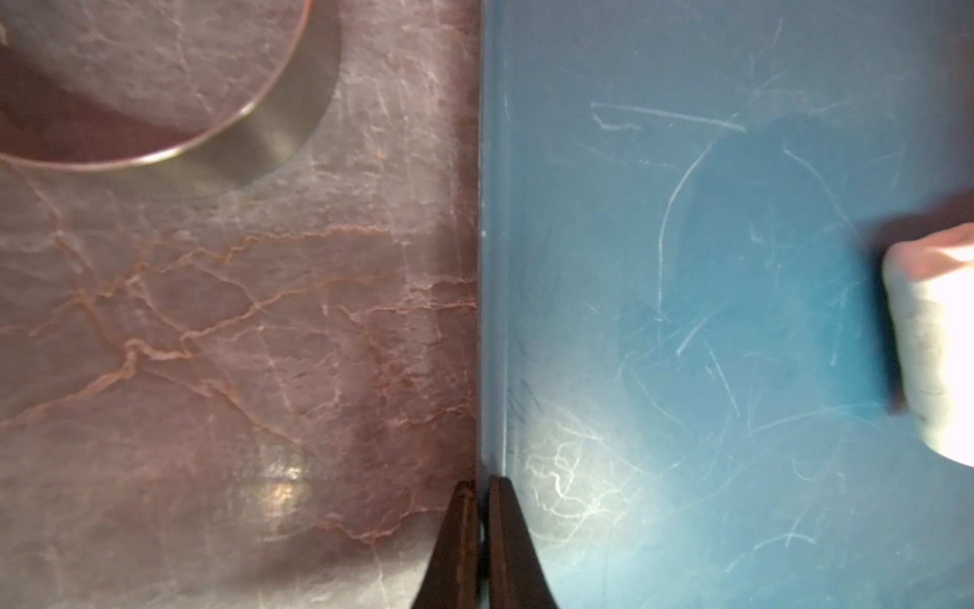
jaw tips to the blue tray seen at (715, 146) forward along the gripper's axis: 4.8 centimetres
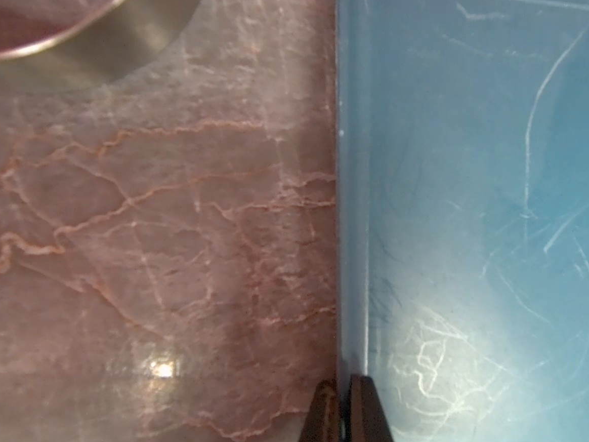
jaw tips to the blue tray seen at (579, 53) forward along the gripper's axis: 4.0 centimetres
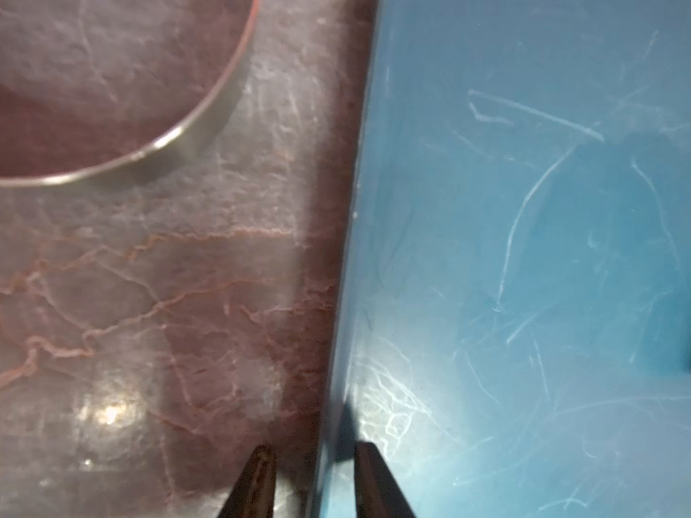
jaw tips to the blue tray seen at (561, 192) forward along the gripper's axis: 3.9 centimetres
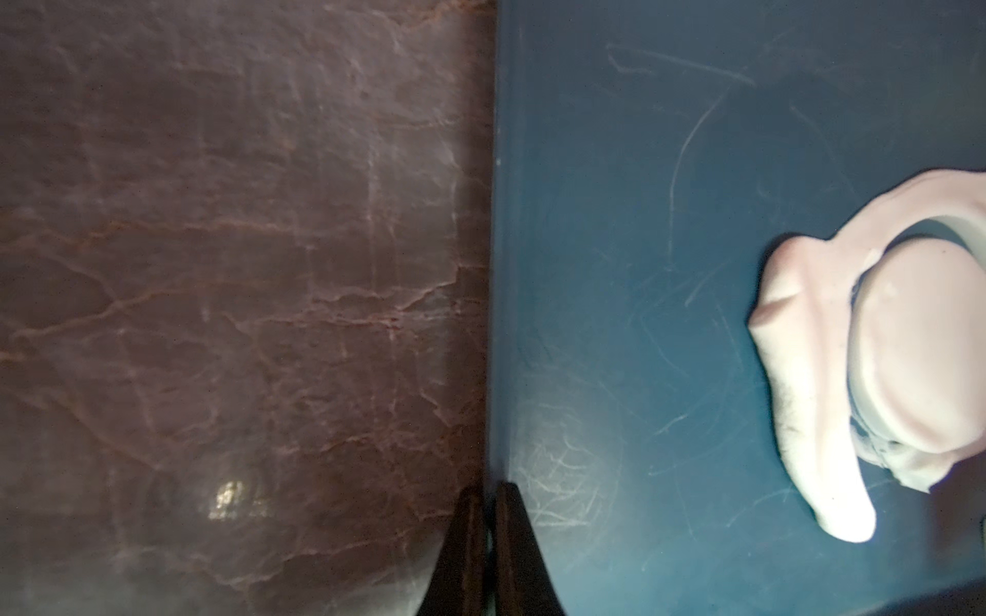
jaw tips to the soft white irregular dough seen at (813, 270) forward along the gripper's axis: 4.0 centimetres
